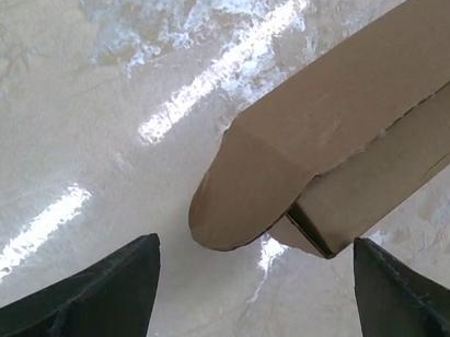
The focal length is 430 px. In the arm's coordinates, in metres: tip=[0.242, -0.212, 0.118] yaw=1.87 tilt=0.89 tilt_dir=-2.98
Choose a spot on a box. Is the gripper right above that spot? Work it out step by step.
Box: pixel (365, 124)
Spot straight below the gripper: (231, 222)
Offset right in the image ≈ 0.026 m
Offset up in the image ≈ 0.037 m
Image right, in the arm's axes = (cos(yaw), sin(yaw)) = (cos(1.87), sin(1.87)) = (-0.295, 0.956)
Image up, in the arm's axes = (-sin(yaw), cos(yaw)) = (-0.956, -0.295)
Move = offset right * image right + offset up * image up = 0.026 * (-0.295, 0.956) + 0.037 * (-0.956, -0.295) = (-0.043, 0.014) m
Target = tip + move = (0.242, -0.212) + (-0.043, 0.014) = (0.199, -0.198) m
Distance to move = sqrt((-0.043)^2 + 0.014^2) = 0.045 m
Lined up (within 0.02 m)? 0.045 >= 0.02, so no
